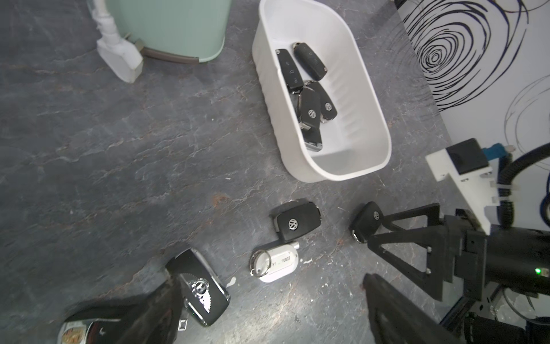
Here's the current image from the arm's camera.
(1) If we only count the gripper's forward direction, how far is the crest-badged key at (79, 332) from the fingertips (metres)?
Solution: Around 0.013 m forward.
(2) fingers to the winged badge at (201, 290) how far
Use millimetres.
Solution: 112 mm, roughly.
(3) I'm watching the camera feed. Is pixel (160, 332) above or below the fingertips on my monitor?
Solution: Pixel (160, 332) appears below the fingertips in the image.
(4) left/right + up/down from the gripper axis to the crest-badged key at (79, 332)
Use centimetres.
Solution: Go 14.1 cm left and 7.1 cm down.
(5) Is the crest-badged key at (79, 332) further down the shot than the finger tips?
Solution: Yes.
